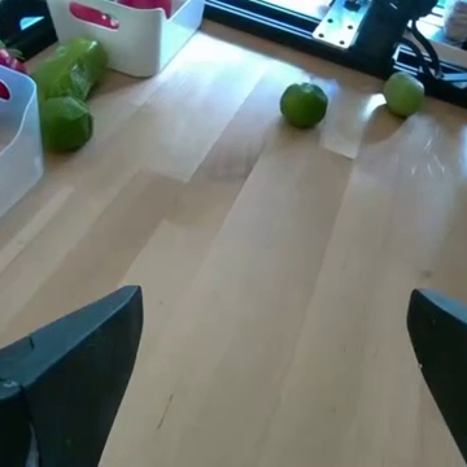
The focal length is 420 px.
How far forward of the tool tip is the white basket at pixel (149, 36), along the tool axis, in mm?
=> About 395 mm.
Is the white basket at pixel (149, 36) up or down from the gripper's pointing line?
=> Up.
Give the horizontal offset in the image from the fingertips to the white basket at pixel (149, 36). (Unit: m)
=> Left: 0.10 m.
